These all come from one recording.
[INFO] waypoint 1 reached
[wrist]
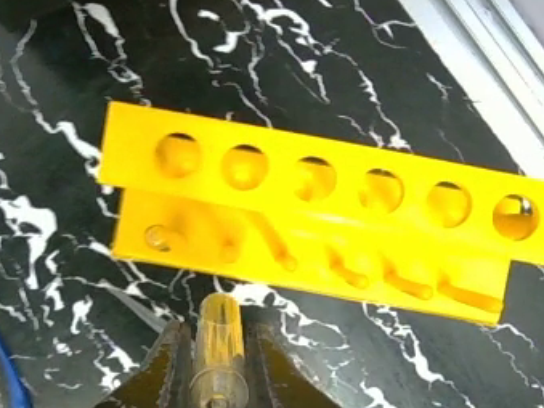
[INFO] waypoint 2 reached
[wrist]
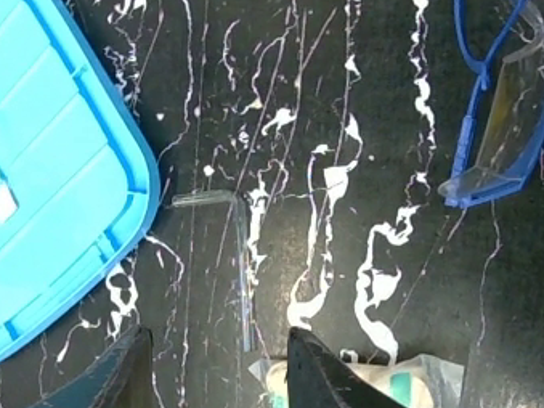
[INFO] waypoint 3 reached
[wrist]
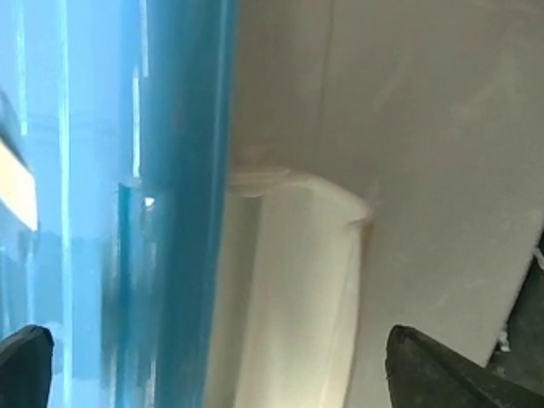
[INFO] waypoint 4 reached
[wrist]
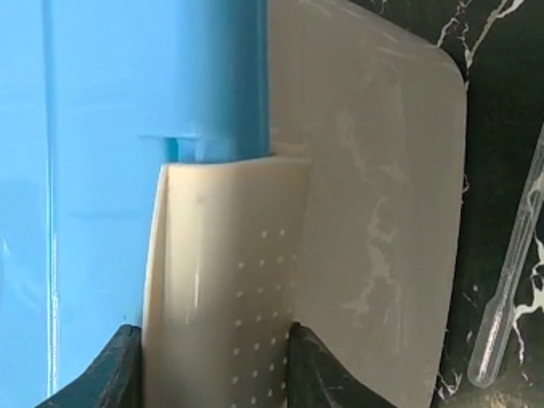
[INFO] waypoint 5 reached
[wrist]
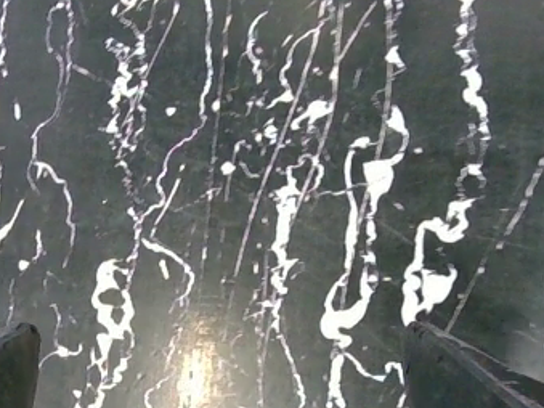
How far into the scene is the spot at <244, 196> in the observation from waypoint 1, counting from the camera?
Somewhere near 11.5 in.

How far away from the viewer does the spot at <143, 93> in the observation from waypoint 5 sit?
Its depth is about 14.3 in.

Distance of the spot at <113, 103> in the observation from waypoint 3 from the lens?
The depth is 5.1 in.

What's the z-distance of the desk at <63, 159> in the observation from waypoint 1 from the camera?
Maybe 14.8 in.

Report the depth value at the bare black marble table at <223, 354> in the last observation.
Estimated at 12.8 in.

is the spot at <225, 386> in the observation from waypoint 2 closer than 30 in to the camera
Yes

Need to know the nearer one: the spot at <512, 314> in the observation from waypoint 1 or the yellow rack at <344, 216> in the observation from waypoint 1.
The yellow rack at <344, 216> in the observation from waypoint 1 is nearer.

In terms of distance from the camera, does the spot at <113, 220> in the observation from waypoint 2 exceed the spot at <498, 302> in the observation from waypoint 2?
Yes

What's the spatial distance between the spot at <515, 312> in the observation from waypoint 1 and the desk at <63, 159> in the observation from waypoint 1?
~11.4 in

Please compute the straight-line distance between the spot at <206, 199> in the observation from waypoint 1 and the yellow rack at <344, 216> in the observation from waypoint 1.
I get 2.5 in.

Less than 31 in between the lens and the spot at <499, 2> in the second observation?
Yes

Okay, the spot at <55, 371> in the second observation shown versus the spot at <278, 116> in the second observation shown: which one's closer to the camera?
The spot at <278, 116> in the second observation shown is closer to the camera.

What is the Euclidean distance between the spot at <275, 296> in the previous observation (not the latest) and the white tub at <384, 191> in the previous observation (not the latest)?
Around 3.7 in, point to point.

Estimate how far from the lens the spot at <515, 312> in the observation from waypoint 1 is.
About 15.3 in from the camera.

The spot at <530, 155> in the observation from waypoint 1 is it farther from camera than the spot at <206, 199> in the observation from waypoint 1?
Yes

